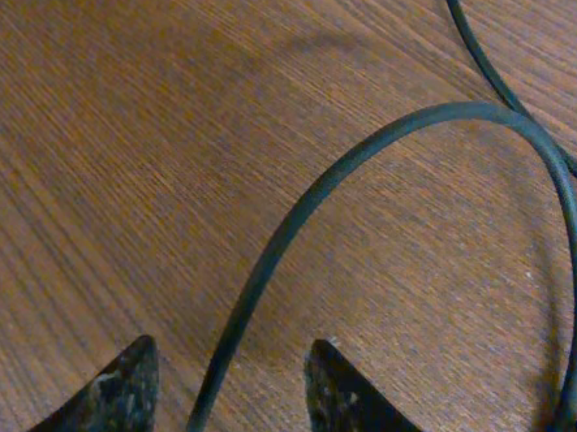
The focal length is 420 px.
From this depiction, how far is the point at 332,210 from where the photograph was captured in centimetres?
14.0

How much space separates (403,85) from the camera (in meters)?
0.154

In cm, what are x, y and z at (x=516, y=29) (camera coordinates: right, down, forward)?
(8.3, -6.9, 16.4)

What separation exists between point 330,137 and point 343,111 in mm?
11

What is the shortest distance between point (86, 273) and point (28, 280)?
1.9cm

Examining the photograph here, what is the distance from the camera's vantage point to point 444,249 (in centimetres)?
14.0

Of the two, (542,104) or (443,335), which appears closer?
(443,335)

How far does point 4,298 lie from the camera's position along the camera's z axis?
123mm

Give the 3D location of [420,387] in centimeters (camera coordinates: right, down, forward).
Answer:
(3.8, 5.0, 12.8)

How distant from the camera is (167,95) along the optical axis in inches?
5.70

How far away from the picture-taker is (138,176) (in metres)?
0.136

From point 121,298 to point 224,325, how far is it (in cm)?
3.3

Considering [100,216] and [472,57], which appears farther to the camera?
[472,57]

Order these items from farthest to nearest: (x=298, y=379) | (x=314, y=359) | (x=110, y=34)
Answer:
(x=110, y=34), (x=298, y=379), (x=314, y=359)

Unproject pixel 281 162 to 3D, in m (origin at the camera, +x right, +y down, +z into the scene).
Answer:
(-0.003, -0.018, 0.142)

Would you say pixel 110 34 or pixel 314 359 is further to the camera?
pixel 110 34

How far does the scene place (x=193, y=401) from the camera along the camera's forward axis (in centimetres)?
12.1

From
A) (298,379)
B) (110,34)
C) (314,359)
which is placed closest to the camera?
(314,359)

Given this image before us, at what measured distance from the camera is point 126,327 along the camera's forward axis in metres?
0.124

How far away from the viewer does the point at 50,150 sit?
0.136 m

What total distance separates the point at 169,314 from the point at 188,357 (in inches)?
0.55

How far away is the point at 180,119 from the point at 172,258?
4.8cm

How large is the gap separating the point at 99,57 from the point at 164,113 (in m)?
0.034
